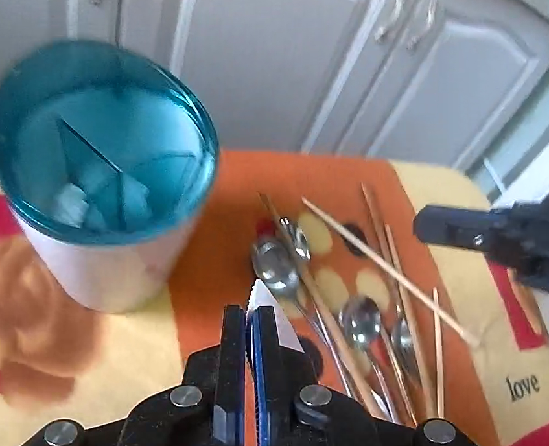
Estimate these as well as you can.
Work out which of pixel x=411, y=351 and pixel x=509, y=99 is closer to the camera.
Pixel x=411, y=351.

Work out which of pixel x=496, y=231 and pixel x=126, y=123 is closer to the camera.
Pixel x=496, y=231.

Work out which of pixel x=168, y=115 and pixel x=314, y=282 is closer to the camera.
Pixel x=168, y=115.

